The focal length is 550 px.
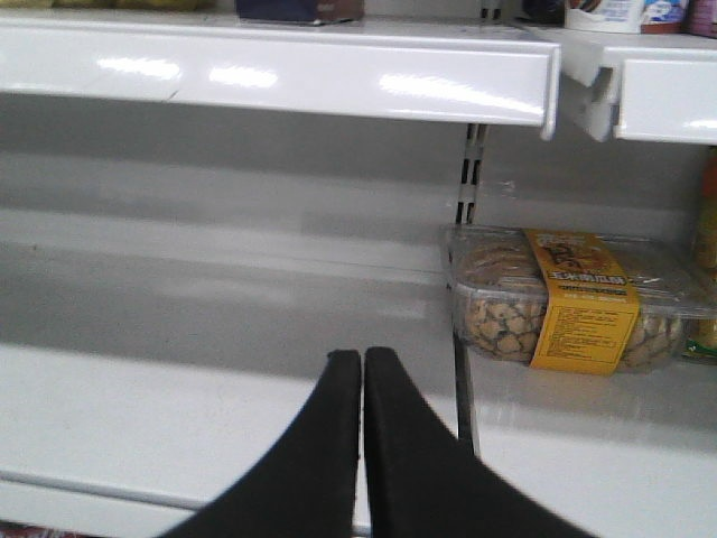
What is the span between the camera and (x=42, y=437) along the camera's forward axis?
0.411m

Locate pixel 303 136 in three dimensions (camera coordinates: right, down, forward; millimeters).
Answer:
(-59, -126, 606)

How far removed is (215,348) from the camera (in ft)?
1.721

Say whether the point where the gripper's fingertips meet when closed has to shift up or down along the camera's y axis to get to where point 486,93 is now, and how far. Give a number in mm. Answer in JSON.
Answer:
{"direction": "up", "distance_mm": 93}

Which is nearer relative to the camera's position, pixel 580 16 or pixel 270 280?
pixel 580 16

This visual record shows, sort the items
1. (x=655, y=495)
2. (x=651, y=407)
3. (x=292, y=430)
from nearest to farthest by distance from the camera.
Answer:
(x=292, y=430) < (x=655, y=495) < (x=651, y=407)

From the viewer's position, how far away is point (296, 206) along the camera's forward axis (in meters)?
0.640

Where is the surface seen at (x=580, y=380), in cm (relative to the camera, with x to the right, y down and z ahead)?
(20.1, 11.7, 49.5)

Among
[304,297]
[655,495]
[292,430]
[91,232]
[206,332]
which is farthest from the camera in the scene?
[91,232]

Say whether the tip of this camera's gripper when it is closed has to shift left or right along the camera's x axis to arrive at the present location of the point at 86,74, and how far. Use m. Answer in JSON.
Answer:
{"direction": "left", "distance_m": 0.117}

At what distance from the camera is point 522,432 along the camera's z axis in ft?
1.418

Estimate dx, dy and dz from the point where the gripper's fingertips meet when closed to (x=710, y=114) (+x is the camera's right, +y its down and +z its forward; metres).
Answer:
(0.126, -0.078, 0.076)

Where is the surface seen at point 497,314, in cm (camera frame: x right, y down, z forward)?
(12.5, 5.7, 49.0)

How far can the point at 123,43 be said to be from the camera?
236 mm

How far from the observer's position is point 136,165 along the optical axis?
2.134ft

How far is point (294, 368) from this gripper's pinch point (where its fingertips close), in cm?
39.1

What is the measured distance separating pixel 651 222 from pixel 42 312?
645 millimetres

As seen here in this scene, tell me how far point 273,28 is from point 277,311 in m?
0.381

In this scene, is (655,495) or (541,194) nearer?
(655,495)

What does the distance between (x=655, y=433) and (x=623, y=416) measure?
0.026 meters

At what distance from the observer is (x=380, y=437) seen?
0.084m

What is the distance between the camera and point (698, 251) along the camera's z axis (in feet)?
1.793

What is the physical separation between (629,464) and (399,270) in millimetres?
316

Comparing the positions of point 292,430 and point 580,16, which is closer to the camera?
point 292,430

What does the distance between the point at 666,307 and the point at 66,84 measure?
452 millimetres

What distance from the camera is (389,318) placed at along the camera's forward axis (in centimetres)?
58.3

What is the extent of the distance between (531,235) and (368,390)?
509 millimetres
